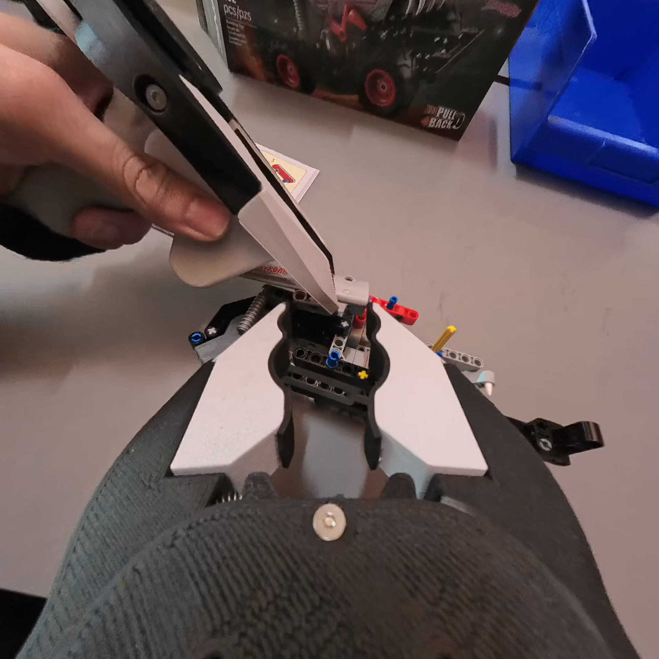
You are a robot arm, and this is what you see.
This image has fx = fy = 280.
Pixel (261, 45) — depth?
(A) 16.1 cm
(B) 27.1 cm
(B)
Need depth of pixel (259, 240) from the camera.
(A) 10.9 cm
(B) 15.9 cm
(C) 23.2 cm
(A)
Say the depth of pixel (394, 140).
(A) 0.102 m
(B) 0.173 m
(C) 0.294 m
(C)
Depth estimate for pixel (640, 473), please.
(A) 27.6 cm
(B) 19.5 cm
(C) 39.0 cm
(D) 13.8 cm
(B)
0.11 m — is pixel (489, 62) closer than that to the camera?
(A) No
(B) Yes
(A)
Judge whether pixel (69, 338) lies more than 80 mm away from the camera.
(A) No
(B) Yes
(B)
